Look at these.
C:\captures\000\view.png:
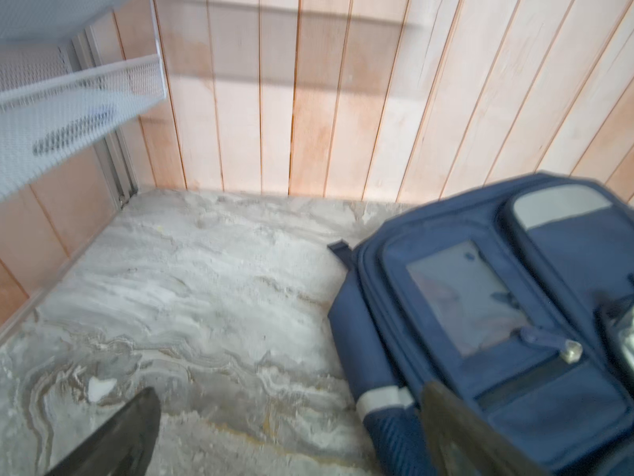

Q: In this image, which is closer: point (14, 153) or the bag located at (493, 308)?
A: point (14, 153)
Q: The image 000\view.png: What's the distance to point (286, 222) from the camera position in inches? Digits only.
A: 15.3
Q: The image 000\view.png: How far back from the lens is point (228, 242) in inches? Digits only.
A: 13.4
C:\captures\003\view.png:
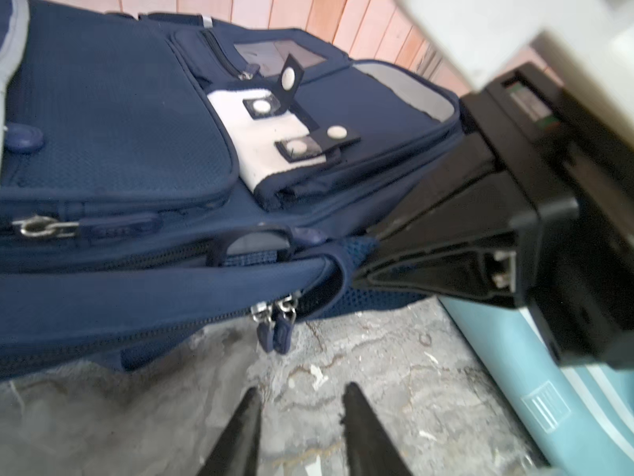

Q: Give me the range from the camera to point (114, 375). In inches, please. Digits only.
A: 5.2
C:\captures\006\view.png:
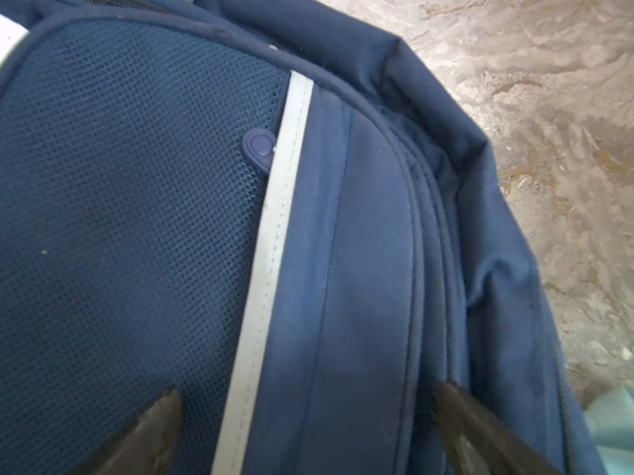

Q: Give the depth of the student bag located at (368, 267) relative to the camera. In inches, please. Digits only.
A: 4.1
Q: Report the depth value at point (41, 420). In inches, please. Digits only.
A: 3.1
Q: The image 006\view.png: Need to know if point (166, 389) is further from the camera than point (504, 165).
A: Nope
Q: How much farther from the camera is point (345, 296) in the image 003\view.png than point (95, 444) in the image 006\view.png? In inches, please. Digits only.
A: 2.1
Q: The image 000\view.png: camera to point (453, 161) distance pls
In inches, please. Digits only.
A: 19.0
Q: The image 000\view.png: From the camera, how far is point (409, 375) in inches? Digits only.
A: 6.7
